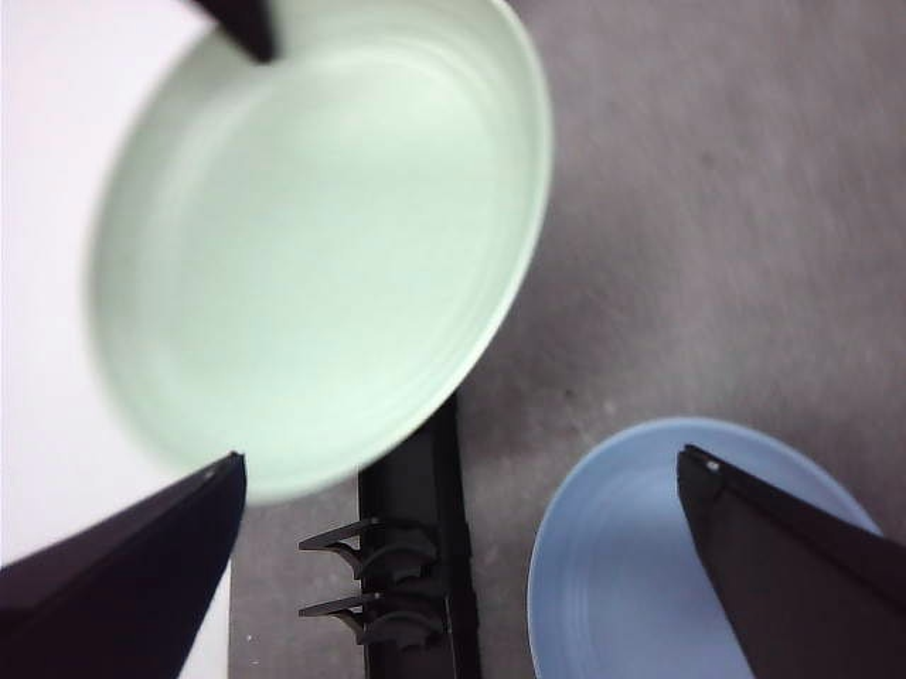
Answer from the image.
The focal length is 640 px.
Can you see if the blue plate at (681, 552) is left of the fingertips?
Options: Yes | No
No
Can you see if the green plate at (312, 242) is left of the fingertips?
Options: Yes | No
Yes
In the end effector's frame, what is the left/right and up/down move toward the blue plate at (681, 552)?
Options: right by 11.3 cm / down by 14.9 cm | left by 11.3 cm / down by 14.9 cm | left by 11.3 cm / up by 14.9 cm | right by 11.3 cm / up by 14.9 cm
right by 11.3 cm / down by 14.9 cm
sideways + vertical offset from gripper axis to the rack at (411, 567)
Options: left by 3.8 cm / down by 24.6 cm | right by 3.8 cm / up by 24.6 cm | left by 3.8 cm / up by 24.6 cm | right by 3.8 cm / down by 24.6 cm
left by 3.8 cm / down by 24.6 cm
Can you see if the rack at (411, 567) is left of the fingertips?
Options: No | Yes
Yes
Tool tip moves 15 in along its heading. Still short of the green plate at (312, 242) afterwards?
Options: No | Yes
No
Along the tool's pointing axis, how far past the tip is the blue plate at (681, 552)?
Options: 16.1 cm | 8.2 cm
16.1 cm
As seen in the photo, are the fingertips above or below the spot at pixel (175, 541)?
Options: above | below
above
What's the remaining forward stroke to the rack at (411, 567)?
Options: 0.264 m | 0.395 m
0.264 m
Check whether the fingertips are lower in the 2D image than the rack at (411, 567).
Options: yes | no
no
